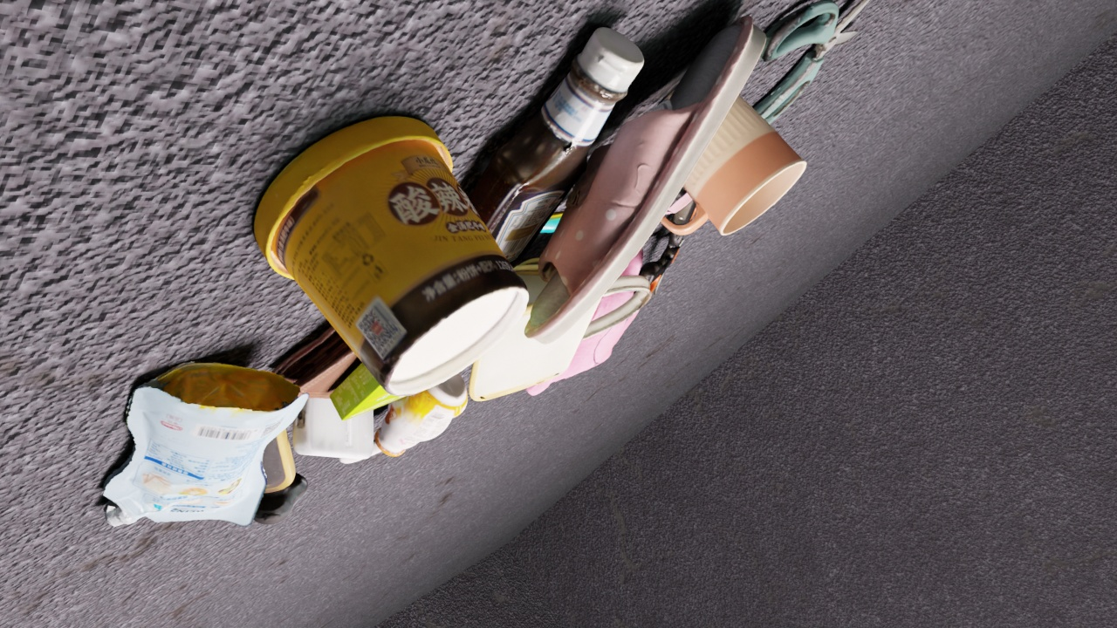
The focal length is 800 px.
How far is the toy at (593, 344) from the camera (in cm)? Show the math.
Edges: (642, 255), (529, 394)
Physical size ≈ 20.1 cm
Size in the image = √((642 − 529)² + (394 − 255)²) = 179 px
Depth = focal length × physical size ÷ size in the image = 800 × 20.1 ÷ 179 = 89.8 cm
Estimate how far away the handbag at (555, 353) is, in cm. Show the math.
Edges: (470, 398), (639, 254)
Physical size ≈ 20.9 cm
Size in the image = √((639 − 470)² + (398 − 254)²) = 222 px
Depth = focal length × physical size ÷ size in the image = 800 × 20.9 ÷ 222 = 75.3 cm
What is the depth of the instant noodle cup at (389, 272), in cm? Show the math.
Edges: (318, 140), (456, 374)
Physical size ≈ 15.0 cm
Size in the image = √((456 − 318)² + (374 − 140)²) = 272 px
Depth = focal length × physical size ÷ size in the image = 800 × 15.0 ÷ 272 = 44.1 cm
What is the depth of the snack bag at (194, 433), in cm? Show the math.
Edges: (104, 488), (306, 488)
Physical size ≈ 14.2 cm
Size in the image = 306 − 104 = 202 px
Depth = focal length × physical size ÷ size in the image = 800 × 14.2 ÷ 202 = 56.2 cm
